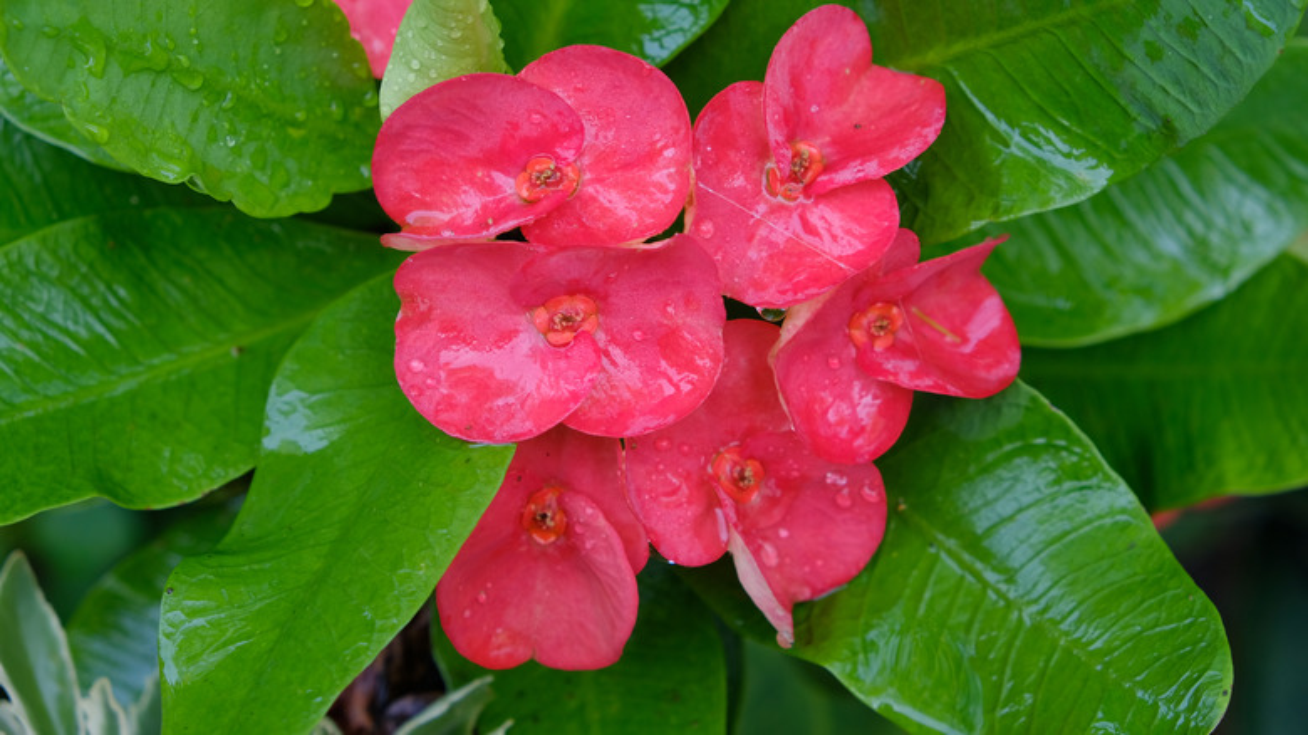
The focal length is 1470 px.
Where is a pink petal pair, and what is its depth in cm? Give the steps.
Position in the image: (557, 336)
Endpoints: (396, 343), (718, 333)
Span in pixels = √((718 - 396)² + (343 - 333)²) = 322 px
Real span ≈ 3.9 cm
Depth = focal length · real span / span in pixels = 1470 · 3.9 / 322 = 17.8 cm
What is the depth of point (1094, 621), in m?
0.199
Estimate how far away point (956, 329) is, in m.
0.192
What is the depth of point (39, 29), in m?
0.183
